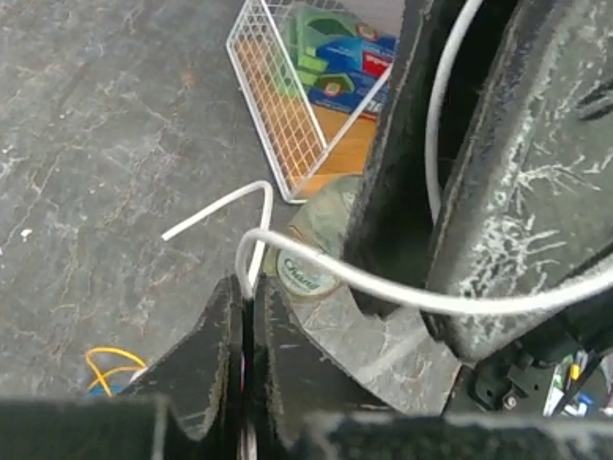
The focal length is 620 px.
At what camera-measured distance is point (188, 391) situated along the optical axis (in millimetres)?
82

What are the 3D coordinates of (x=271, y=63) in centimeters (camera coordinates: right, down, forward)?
(-3.4, -16.1, 59.5)

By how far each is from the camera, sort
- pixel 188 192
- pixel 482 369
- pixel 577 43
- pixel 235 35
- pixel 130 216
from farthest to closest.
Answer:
pixel 235 35
pixel 482 369
pixel 188 192
pixel 130 216
pixel 577 43

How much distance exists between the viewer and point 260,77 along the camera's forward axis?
0.609 m

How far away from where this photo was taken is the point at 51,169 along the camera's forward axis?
18.91 inches

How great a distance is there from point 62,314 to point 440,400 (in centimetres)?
32.0

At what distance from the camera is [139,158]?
52.3cm

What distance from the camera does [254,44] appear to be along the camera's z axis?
612 millimetres

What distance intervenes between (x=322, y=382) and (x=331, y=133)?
0.542 m

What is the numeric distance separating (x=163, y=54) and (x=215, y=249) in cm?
21.6

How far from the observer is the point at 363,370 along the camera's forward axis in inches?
20.51

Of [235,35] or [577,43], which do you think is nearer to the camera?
[577,43]

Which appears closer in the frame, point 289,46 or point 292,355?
point 292,355

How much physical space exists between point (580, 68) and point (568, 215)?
0.020 m

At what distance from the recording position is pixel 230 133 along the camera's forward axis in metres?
0.583

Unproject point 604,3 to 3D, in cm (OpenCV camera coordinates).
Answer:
(3.7, -2.8, 7.8)

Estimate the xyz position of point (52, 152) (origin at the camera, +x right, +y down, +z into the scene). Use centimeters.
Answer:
(-20.7, -6.4, 48.8)

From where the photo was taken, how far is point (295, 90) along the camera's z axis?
57.3 cm

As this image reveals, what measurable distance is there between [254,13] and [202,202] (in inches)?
8.25

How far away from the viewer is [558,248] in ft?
0.288

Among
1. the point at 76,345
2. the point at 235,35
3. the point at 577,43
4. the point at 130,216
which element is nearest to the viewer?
the point at 577,43

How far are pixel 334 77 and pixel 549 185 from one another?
53.1 cm

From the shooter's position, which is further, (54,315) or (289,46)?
(289,46)
